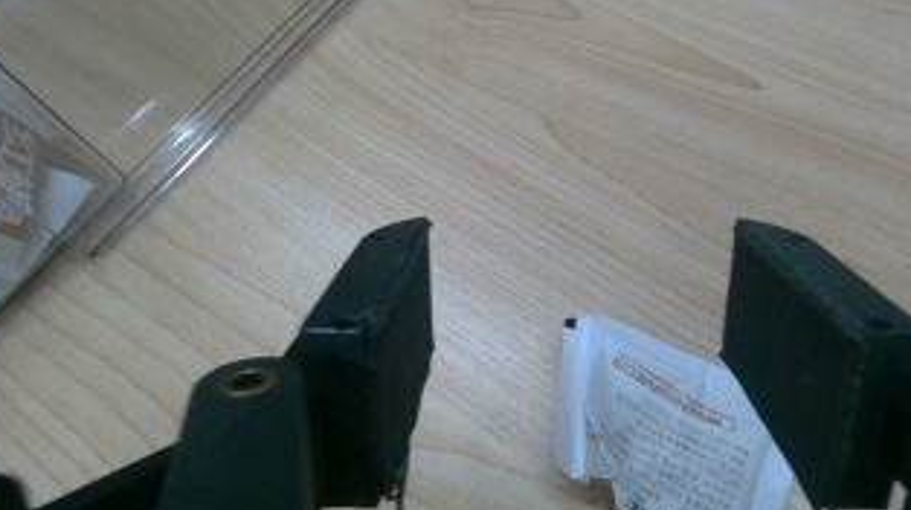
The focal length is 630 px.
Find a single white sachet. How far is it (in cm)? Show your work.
Location: (668, 436)
Edges: (557, 403), (784, 498)
Apparent size = sqrt((784 - 557)^2 + (498 - 403)^2) = 246 px
Real size ≈ 6.1 cm
Distance from the camera = focal length * real size / apparent size = 630 * 6.1 / 246 = 15.6 cm
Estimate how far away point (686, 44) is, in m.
0.229
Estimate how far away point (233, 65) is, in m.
0.238
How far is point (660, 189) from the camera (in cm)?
20.0
